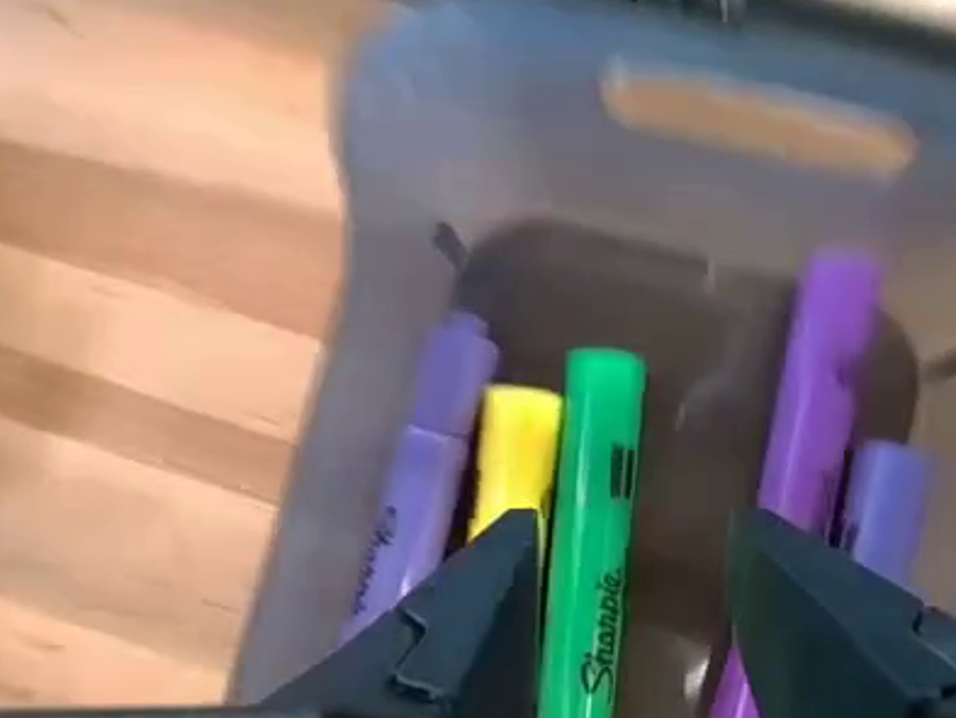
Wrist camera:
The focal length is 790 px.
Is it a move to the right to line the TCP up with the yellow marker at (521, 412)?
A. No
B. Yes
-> A
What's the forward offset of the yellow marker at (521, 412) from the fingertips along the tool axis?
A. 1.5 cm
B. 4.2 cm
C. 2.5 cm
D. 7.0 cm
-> D
